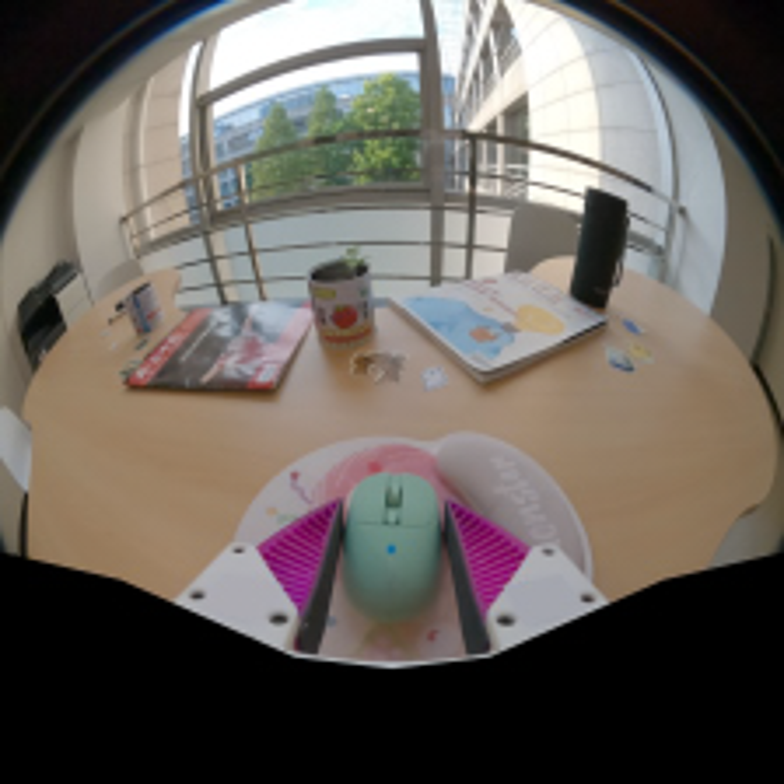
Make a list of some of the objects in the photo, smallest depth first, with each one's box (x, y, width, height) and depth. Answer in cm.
1. small sticker: [424, 368, 24, 24], 30.8 cm
2. small sticker: [606, 346, 28, 25], 33.0 cm
3. black cylindrical speaker: [570, 189, 60, 119], 33.2 cm
4. small sticker: [626, 340, 28, 24], 34.2 cm
5. white book: [388, 273, 218, 109], 35.8 cm
6. red magazine: [126, 301, 186, 91], 36.1 cm
7. gray chair: [504, 203, 77, 70], 98.6 cm

